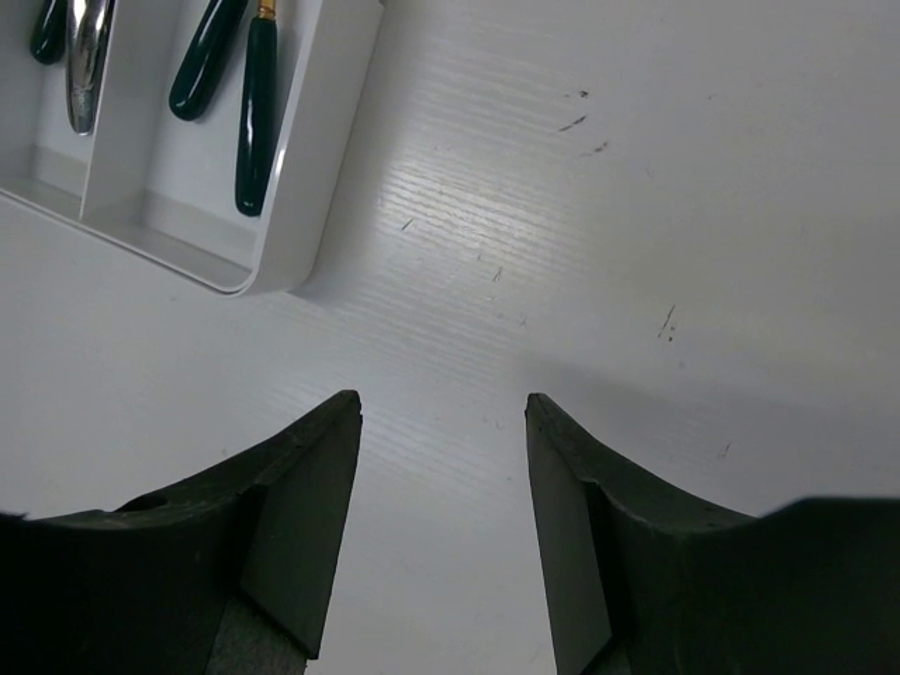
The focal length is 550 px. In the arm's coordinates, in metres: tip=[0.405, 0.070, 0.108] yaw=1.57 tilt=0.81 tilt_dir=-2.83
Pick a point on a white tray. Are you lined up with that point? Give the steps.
White tray: at (145, 183)
Where the gripper would land if it went straight down: (518, 355)
Error right in the picture ≈ -0.194 m
Error up in the picture ≈ 0.081 m
Picture right, in the arm's axes = (cos(yaw), sin(yaw)) = (cos(1.57), sin(1.57)) = (0.001, 1.000)
Picture up, in the arm's axes = (-sin(yaw), cos(yaw)) = (-1.000, 0.001)
Move = error right × picture right + error up × picture up = -0.194 × (0.001, 1.000) + 0.081 × (-1.000, 0.001) = (-0.081, -0.194) m
New position = tip + move = (0.405, 0.070) + (-0.081, -0.194) = (0.324, -0.124) m
Distance to move = √((-0.081)² + (-0.194)²) = 0.210 m
Lined up (within 0.02 m)? 0.210 ≥ 0.02, so no
